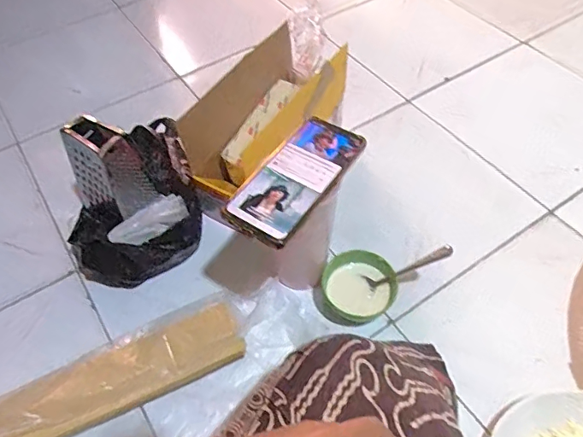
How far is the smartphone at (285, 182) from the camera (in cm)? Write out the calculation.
Edges: (339, 126), (247, 233)
Physical span across the view ≈ 14.6 cm
Span in pixels = √((339 − 247)² + (233 − 126)²) = 141 px
Focal length ≈ 480 px
Depth = focal length × physical span / span in pixels = 480 × 14.6 / 141 = 49.7 cm
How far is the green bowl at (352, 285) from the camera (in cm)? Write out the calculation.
Edges: (320, 285), (398, 285)
Physical span across the view ≈ 10.0 cm
Span in pixels = 398 − 320 = 78 px
Depth = focal length × physical span / span in pixels = 480 × 10.0 / 78 = 61.5 cm
